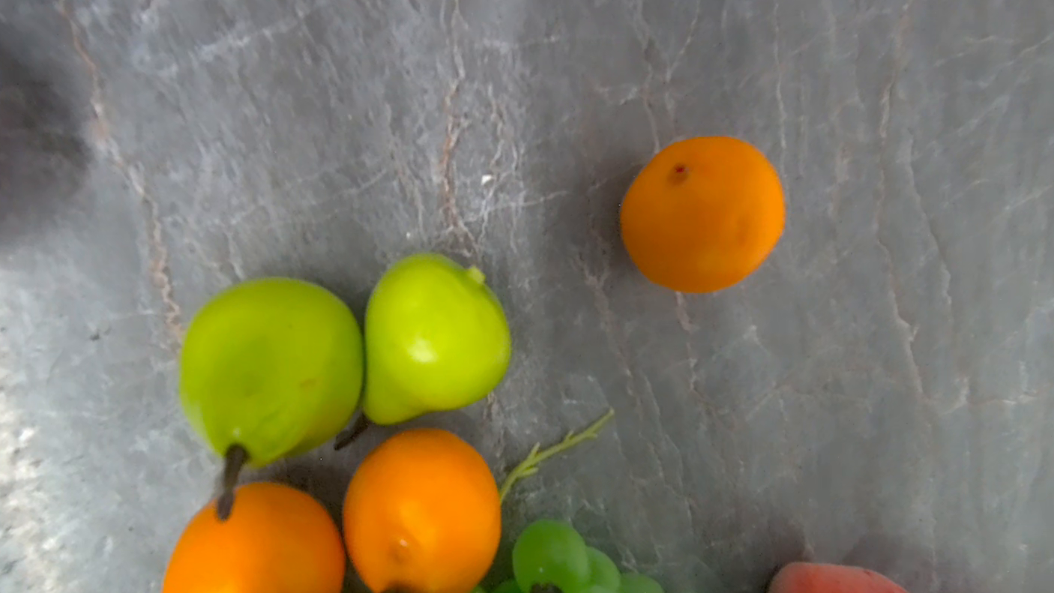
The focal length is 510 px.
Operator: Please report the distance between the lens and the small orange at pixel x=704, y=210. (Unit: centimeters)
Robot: 10.3
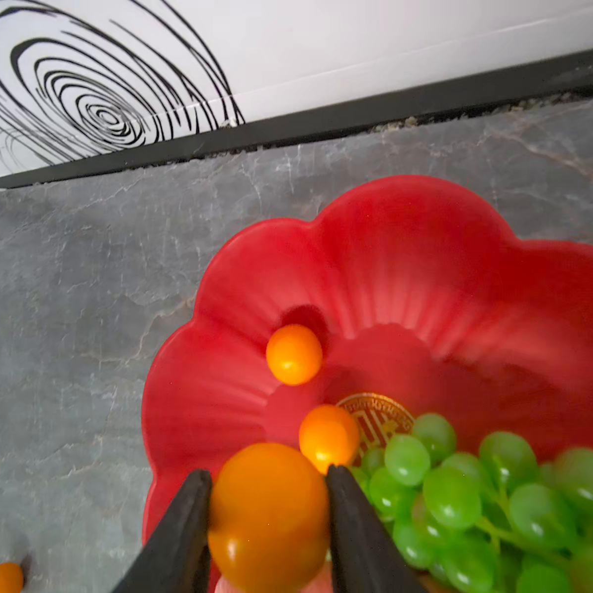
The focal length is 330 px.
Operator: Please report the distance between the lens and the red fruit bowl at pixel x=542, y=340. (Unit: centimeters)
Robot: 14.0
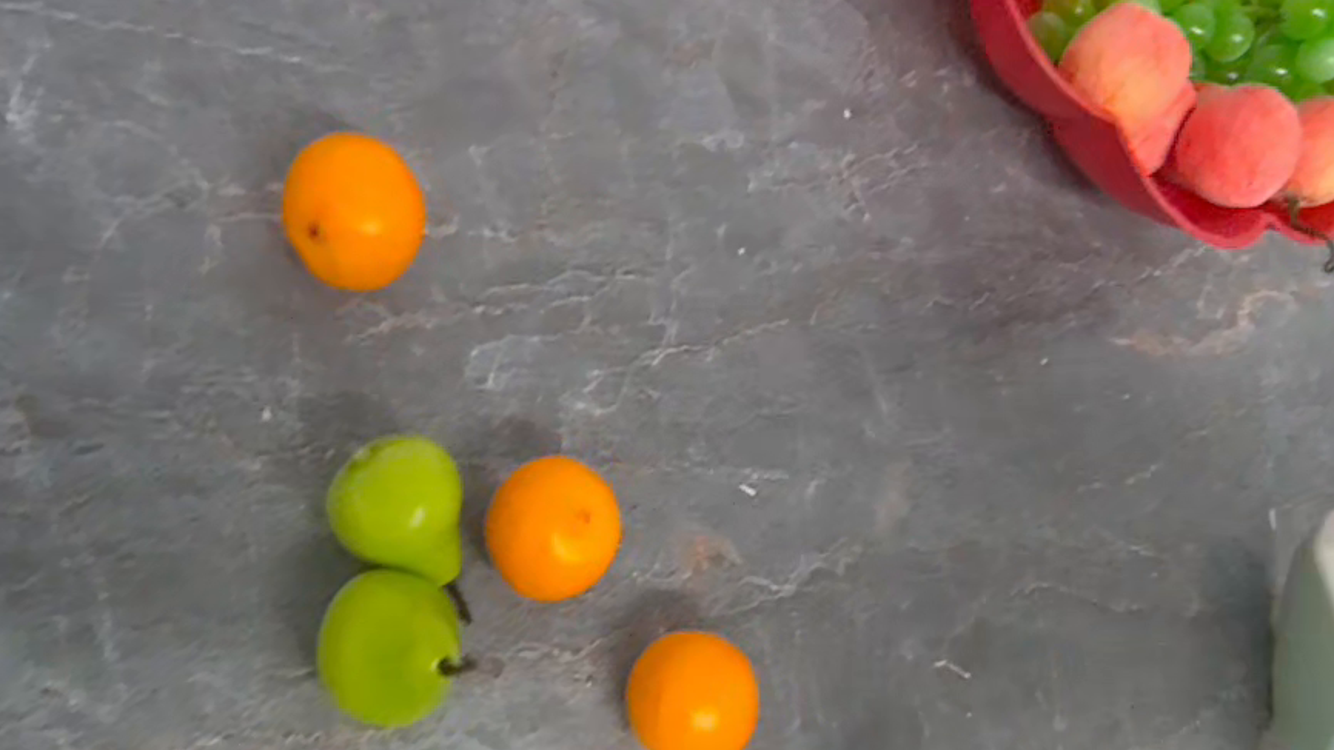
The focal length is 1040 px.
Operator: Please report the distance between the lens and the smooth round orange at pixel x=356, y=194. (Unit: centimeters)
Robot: 23.4
